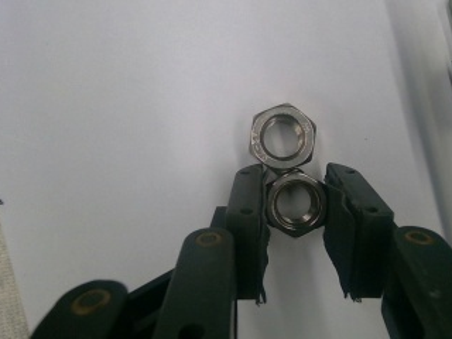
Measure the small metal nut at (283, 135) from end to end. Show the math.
Actual span ≈ 2.2 cm
Opposite edges: (283, 105), (283, 170)
Span in pixels = 170 - 105 = 65 px
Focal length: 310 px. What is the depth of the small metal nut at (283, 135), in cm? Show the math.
Depth = focal length · actual span / span in pixels = 310 · 2.2 / 65 = 10.5 cm
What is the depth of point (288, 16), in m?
0.112
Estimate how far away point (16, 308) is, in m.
0.131
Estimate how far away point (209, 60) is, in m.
0.110
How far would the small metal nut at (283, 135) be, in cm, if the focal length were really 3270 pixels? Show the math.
Depth = focal length · actual span / span in pixels = 3270 · 2.2 / 65 = 110.7 cm
